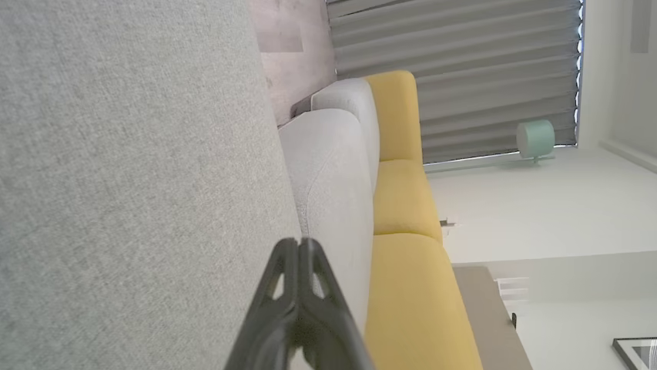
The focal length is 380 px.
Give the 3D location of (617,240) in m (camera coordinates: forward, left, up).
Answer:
(1.987, -1.472, -0.283)

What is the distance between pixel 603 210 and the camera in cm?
231.7

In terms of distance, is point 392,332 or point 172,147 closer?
point 172,147

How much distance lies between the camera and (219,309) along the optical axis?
0.710 ft

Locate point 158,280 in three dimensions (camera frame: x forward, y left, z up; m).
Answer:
(0.168, 0.081, -0.045)

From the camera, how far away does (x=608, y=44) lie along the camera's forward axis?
324.7cm

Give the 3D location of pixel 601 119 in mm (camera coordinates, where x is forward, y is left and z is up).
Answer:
(3420, -2336, 559)

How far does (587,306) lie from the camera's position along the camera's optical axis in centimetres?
193.7

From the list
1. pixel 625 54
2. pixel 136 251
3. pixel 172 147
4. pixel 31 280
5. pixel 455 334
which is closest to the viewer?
pixel 31 280

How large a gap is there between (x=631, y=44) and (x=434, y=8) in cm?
153.0

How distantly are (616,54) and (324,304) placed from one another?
13.397 ft

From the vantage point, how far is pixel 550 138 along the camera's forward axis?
10.181 ft

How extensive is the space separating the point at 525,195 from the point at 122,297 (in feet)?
9.664

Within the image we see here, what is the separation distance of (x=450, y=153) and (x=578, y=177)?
1.116m

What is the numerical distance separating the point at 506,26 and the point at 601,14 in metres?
0.697

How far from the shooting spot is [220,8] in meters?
0.299

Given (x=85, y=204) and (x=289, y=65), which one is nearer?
(x=85, y=204)

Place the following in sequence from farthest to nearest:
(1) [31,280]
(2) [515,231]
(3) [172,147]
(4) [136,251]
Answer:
(2) [515,231] > (3) [172,147] > (4) [136,251] > (1) [31,280]

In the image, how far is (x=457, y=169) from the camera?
347.5 cm

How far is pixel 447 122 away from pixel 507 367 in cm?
267.7

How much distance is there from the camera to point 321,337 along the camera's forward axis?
0.069 m

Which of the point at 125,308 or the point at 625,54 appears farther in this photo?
the point at 625,54

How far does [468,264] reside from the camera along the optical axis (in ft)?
6.523
